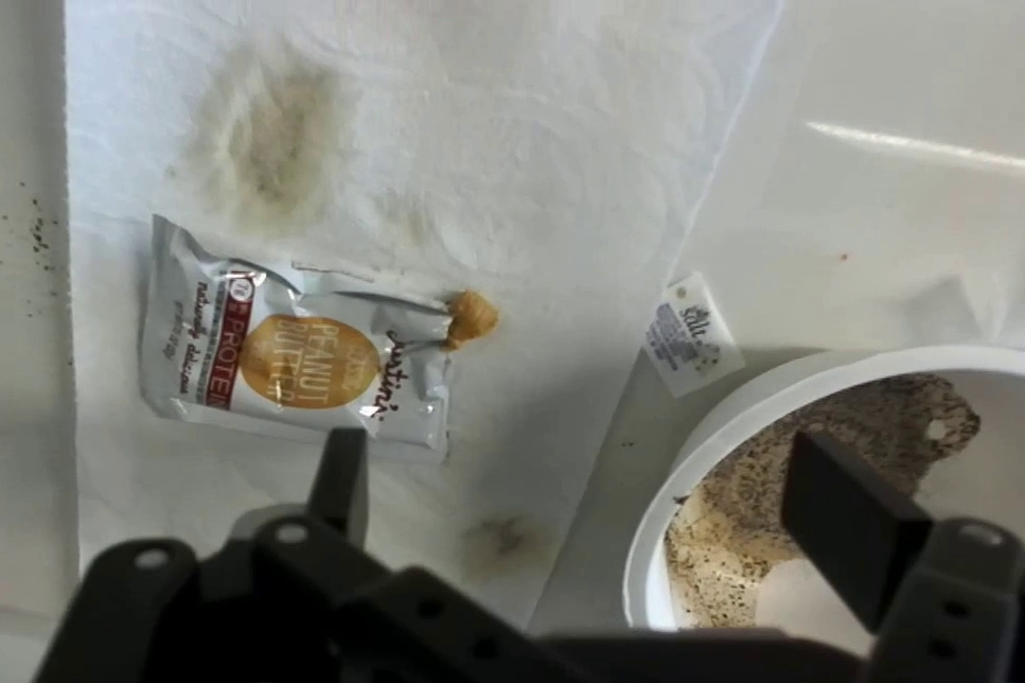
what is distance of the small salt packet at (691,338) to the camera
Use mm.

254 millimetres

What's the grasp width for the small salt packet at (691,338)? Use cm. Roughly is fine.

3 centimetres

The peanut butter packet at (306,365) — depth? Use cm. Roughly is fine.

25 centimetres

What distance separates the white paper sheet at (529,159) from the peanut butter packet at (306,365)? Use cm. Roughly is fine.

9 centimetres

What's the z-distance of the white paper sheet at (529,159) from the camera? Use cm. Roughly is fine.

23 centimetres

